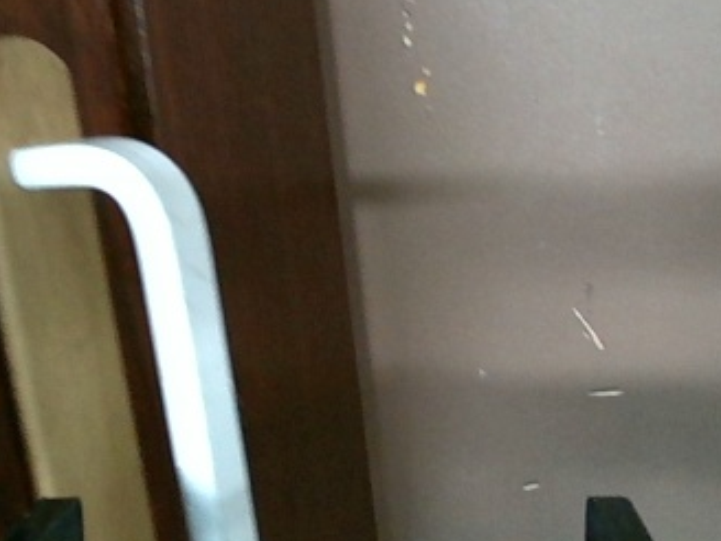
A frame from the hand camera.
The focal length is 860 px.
From the fingertips, the distance to the white handle at pixel (x=196, y=407) comes to 0.035 m.
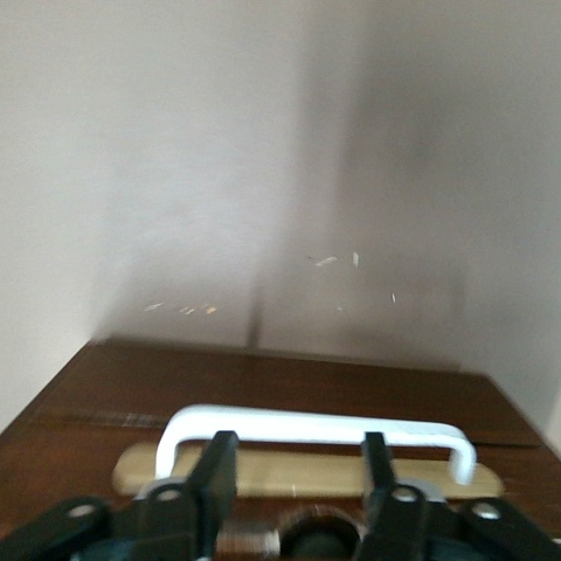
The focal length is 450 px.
From the fingertips, the distance to the handle at pixel (x=312, y=426) comes to 0.065 m.
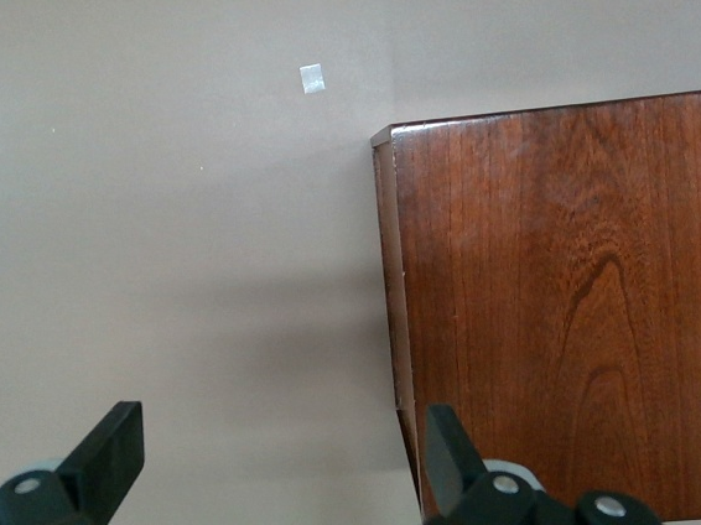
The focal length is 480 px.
From the fingertips, the distance to the box at pixel (x=560, y=302) comes to 0.283 m.
